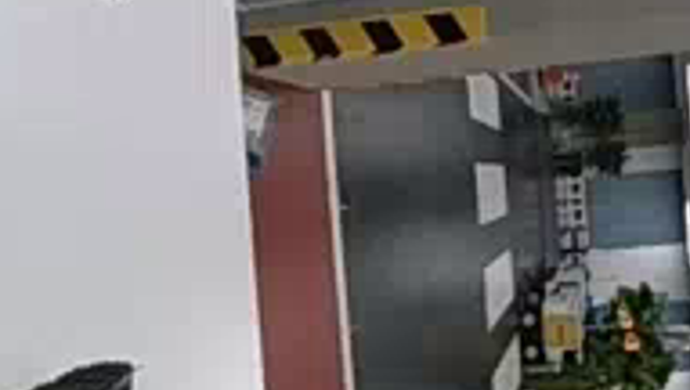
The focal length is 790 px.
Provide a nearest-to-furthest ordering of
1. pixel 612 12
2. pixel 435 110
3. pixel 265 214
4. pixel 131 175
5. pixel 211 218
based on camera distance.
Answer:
pixel 131 175
pixel 211 218
pixel 612 12
pixel 265 214
pixel 435 110

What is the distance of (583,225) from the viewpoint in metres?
10.422

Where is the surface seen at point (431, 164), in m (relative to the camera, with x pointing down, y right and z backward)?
(-0.202, 0.582, -5.118)

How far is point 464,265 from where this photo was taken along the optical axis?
595.8cm

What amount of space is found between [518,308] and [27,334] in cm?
894.3

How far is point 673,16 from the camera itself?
212.3 centimetres

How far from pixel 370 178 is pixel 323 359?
3.487 ft

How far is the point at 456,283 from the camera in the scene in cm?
569.2

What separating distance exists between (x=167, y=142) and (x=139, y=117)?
0.036 m

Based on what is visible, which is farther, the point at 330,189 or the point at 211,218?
the point at 330,189

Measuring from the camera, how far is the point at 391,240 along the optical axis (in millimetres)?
4088

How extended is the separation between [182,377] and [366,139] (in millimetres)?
3284

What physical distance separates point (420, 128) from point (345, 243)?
5.845ft

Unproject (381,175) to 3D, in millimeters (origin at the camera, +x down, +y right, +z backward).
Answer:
(-101, 195, -3983)

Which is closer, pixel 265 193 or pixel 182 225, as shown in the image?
pixel 182 225

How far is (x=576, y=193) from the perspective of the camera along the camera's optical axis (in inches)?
411.47

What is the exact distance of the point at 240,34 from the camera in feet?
7.860

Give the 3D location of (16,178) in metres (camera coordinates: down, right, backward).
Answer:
(-0.009, -0.166, -0.422)

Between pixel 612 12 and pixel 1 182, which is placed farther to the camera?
pixel 612 12

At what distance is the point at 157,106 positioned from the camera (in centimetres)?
54.4

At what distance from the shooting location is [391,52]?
7.530ft

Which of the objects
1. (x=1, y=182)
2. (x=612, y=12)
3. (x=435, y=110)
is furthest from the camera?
(x=435, y=110)

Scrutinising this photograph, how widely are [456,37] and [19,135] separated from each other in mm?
1900
